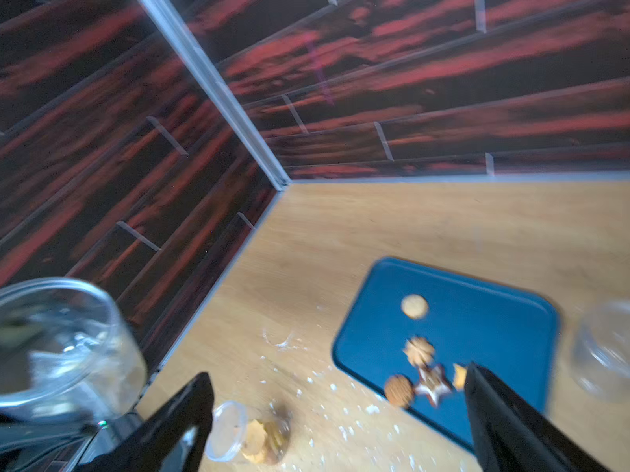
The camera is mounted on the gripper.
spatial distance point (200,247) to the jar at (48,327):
615 millimeters
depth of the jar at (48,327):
217 millimeters
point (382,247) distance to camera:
573 millimeters
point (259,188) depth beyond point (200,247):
132 millimeters
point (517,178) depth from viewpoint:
505 millimeters
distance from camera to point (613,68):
332 millimeters
